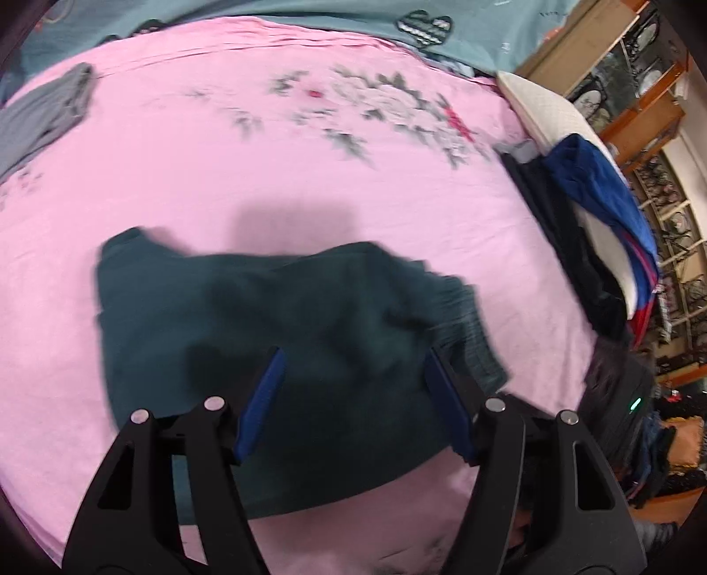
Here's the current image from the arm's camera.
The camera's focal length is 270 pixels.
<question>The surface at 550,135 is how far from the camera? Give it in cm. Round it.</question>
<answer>44 cm</answer>
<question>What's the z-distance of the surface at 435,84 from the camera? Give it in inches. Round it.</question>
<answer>16 in</answer>
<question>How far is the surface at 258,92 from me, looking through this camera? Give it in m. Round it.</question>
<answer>0.24 m</answer>
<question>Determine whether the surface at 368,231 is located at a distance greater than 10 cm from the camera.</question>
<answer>Yes</answer>
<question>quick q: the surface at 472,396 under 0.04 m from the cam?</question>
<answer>No</answer>
